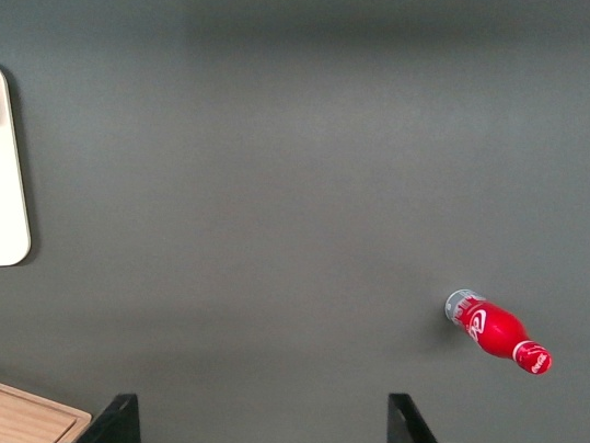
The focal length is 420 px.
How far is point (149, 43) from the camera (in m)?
0.534
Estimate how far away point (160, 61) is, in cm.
53.8
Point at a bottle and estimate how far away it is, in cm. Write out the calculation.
Location: (490, 326)
Edge pixels: (484, 350), (513, 315)
Span in pixels = √((513 − 484)² + (350 − 315)²) = 45 px
Actual span ≈ 4.9 cm
Distance = focal length × actual span / span in pixels = 420 × 4.9 / 45 = 45.7 cm
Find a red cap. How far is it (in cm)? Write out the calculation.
Location: (532, 356)
Edge pixels: (523, 369), (540, 346)
Span in pixels = √((540 − 523)² + (369 − 346)²) = 29 px
Actual span ≈ 2.8 cm
Distance = focal length × actual span / span in pixels = 420 × 2.8 / 29 = 40.6 cm
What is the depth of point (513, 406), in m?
0.607
